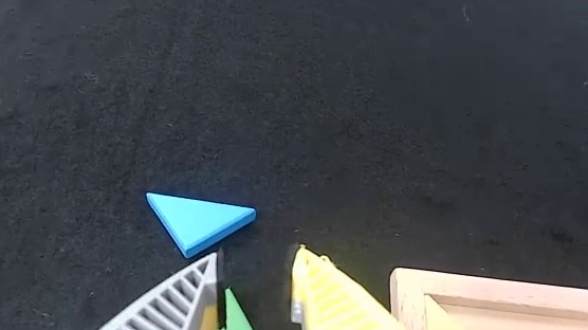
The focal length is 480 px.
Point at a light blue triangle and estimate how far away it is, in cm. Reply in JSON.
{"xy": [199, 221], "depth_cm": 17.1}
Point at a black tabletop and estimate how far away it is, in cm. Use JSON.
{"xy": [345, 65], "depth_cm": 23.1}
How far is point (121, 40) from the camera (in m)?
0.240
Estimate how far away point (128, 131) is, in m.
0.205
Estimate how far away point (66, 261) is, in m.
0.169
